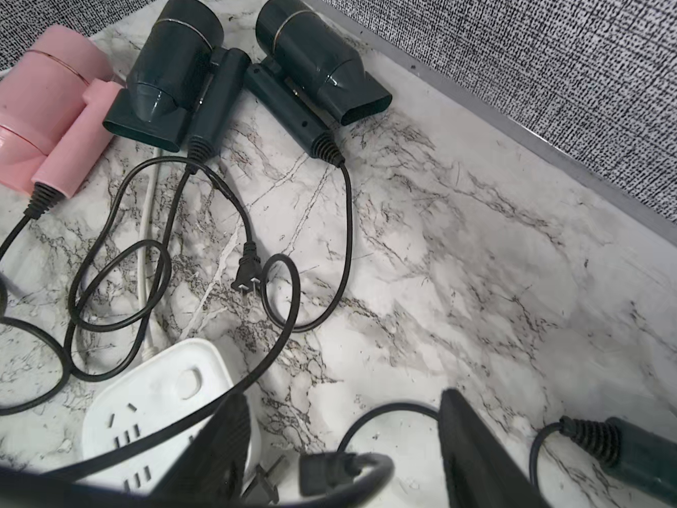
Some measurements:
Q: left or right to line up w/ the black plug at pixel x=247, y=274?
A: left
Q: Report the distance the black plug at pixel x=247, y=274 lies ahead of the fingertips along the gripper's heading. Give it in cm. Just the number.
A: 17.7
